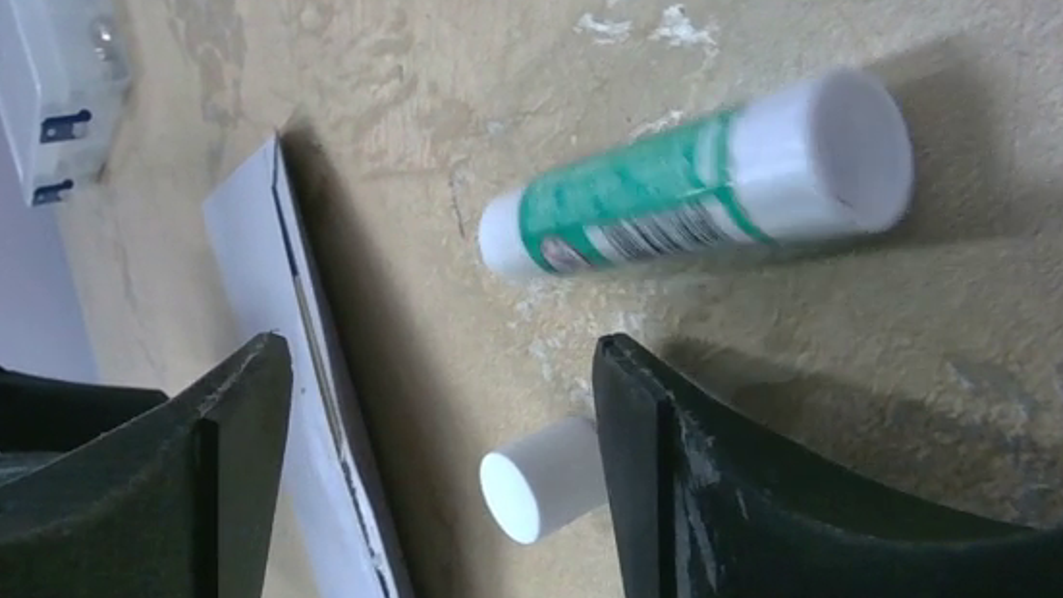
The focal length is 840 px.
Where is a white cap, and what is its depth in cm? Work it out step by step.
Pixel: (541, 471)
Opposite edges: (527, 437), (568, 524)
Apparent size = √((568 − 527)² + (524 − 437)²) = 96 px
Actual size ≈ 1.8 cm
Distance = focal length × actual size / apparent size = 840 × 1.8 / 96 = 15.8 cm
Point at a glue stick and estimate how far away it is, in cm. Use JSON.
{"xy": [786, 170], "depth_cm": 9.8}
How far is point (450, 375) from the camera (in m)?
0.219
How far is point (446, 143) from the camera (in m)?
0.193
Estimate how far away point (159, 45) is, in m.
0.366
